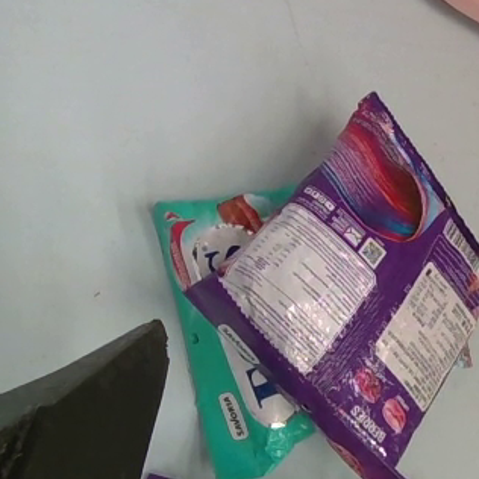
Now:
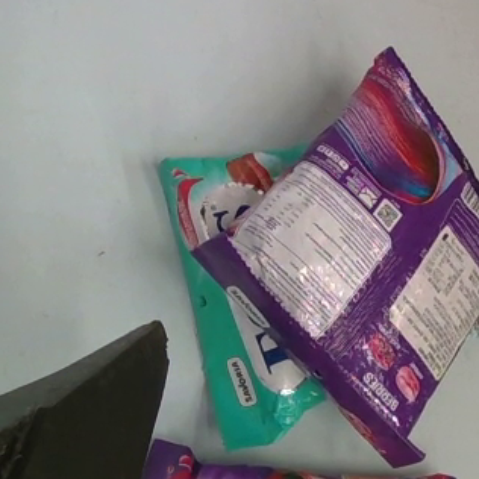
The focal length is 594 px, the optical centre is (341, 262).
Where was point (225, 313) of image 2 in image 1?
[216, 350]
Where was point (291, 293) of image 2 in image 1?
[280, 330]
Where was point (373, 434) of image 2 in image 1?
[361, 465]
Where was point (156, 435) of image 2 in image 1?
[151, 468]
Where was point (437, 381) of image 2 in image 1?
[423, 412]
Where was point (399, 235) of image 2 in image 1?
[384, 272]
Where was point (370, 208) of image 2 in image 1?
[355, 246]
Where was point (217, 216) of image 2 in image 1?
[208, 256]
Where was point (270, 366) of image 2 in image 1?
[261, 400]
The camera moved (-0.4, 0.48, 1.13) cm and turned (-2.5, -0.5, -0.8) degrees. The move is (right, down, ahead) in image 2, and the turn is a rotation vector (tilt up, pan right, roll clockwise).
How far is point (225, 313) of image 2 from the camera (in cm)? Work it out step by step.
Same point in image 1: (216, 350)
Lens distortion: small
With the camera's turn undone = (216, 350) rotated by (2.5, 0.5, 0.8) degrees = (221, 322)
Disparity in y = 322 − 313 = 9 px, too small to triangulate
Depth by eye ≈ 26.1 cm
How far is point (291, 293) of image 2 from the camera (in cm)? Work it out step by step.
Same point in image 1: (280, 330)
Lens distortion: small
With the camera's turn undone = (280, 330) rotated by (2.5, 0.5, 0.8) degrees = (285, 303)
Disparity in y = 303 − 293 = 10 px
Pixels from centre = 303 − 262 = 41 px
Depth = (focal length × move down − pixels from centre × move ahead) ÷ disparity = (594 × 0.48 − 41 × 1.13) ÷ 10 = (285.12 − 46.33) ÷ 10 = 238.79 ÷ 10 = 23.9 cm
